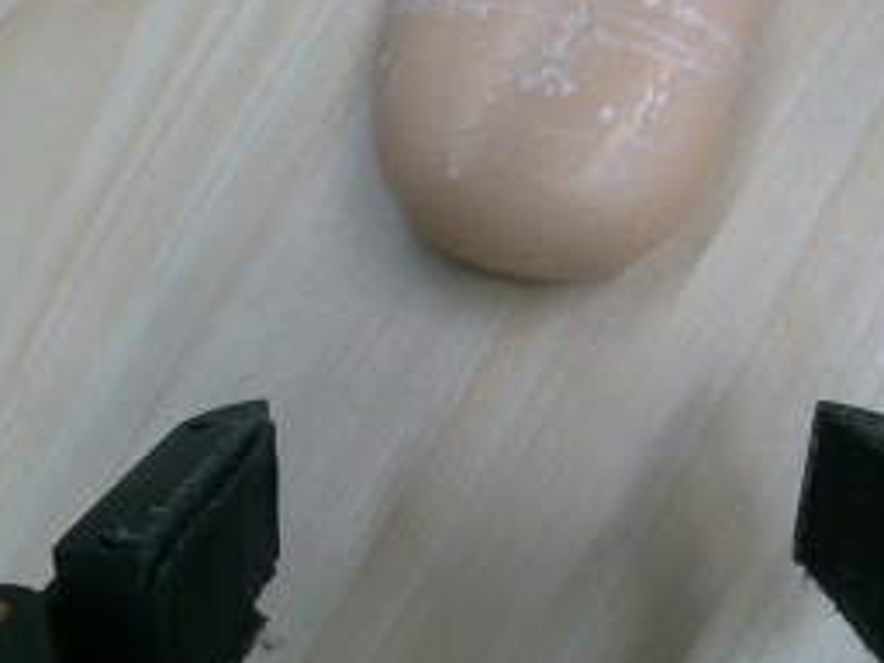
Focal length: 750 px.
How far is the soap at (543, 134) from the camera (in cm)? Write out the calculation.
True size ≈ 5.3 cm
Endpoints: (381, 134), (726, 134)
Size in pixels = 726 - 381 = 345 px
Distance from the camera = focal length × true size / size in pixels = 750 × 5.3 / 345 = 11.5 cm
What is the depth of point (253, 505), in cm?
8.5
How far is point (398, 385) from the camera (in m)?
0.13
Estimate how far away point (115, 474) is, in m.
0.13
